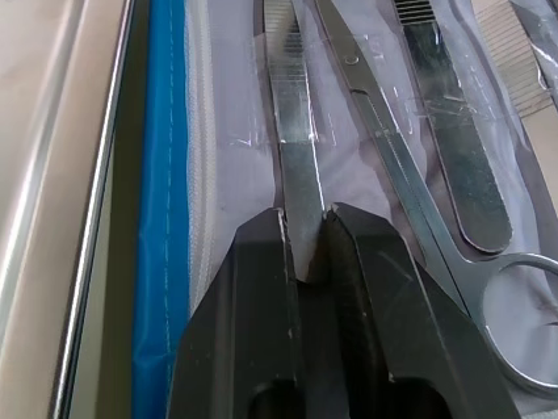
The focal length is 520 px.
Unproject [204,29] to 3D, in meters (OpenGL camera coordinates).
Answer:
(-0.018, 0.044, -0.122)

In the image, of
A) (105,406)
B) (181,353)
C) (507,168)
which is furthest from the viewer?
(507,168)

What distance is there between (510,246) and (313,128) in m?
0.05

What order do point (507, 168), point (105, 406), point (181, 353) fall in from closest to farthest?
point (181, 353)
point (105, 406)
point (507, 168)

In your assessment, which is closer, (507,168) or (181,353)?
(181,353)

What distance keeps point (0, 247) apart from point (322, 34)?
0.09m

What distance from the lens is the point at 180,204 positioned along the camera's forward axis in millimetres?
101

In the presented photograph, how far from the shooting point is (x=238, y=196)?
0.347ft

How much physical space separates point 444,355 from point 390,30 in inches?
3.73

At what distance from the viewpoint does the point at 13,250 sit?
109 mm

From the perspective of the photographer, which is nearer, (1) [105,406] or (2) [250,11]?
(1) [105,406]

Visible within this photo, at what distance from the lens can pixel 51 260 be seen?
0.315ft

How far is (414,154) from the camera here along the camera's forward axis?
113mm

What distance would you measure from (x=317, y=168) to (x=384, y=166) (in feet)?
0.05

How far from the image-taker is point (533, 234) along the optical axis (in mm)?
105

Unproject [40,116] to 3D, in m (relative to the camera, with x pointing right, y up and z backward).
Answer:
(-0.062, 0.024, -0.130)

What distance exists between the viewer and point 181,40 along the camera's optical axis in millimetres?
120

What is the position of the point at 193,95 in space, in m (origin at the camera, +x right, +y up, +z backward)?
(-0.019, 0.025, -0.113)

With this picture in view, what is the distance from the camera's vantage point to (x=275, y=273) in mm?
71

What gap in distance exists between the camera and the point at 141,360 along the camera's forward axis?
0.08 meters

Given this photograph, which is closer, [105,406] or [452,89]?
[105,406]

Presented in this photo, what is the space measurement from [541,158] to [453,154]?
0.063 ft

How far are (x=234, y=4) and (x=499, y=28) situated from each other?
7.0cm
